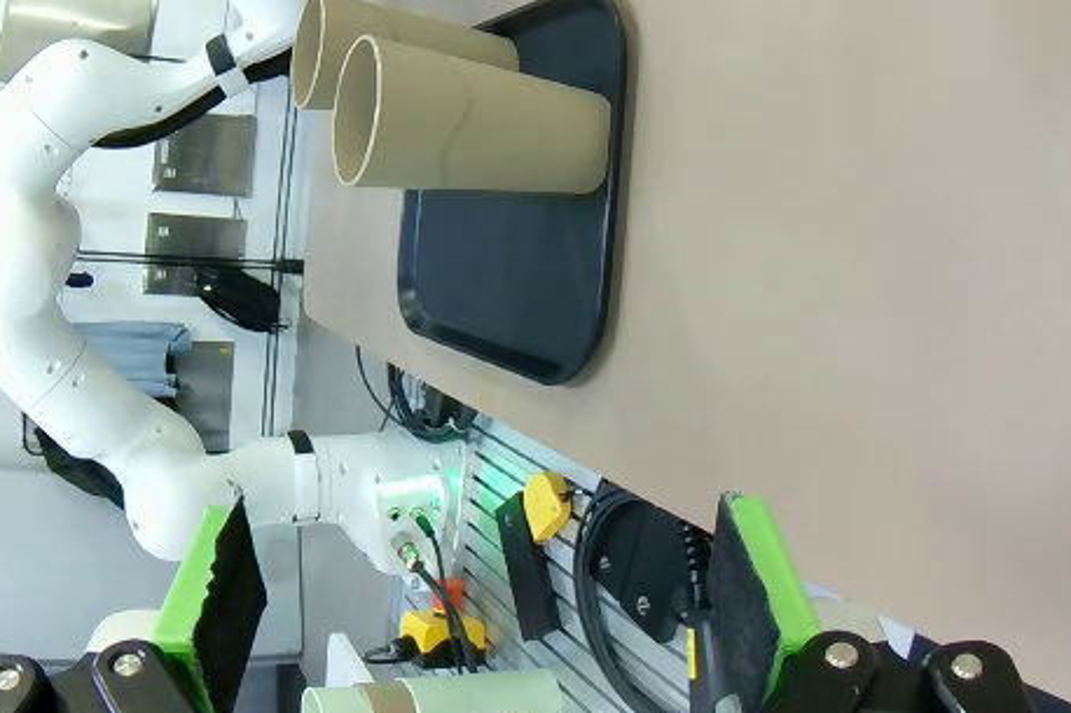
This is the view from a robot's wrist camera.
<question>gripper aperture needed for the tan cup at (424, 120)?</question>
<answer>7.1 centimetres</answer>
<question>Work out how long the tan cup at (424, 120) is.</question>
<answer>16.7 centimetres</answer>
